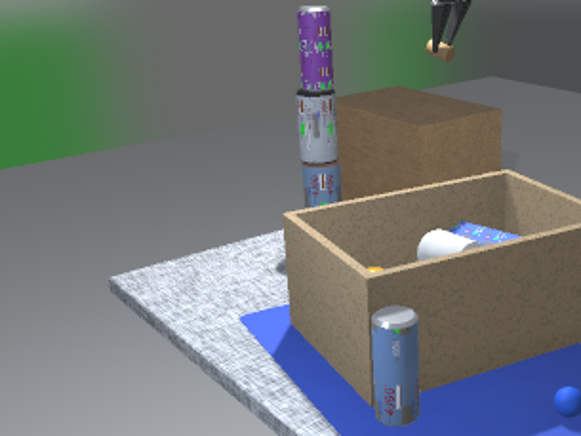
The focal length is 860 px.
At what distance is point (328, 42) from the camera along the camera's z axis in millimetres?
1410

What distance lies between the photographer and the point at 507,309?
42.07 inches

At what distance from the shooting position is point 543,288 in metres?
1.082

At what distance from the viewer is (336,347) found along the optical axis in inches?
43.52

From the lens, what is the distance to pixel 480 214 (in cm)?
131.8

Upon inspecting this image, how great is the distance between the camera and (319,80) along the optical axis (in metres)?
1.421

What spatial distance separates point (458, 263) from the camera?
101.7 centimetres

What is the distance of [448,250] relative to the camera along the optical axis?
44.91 inches
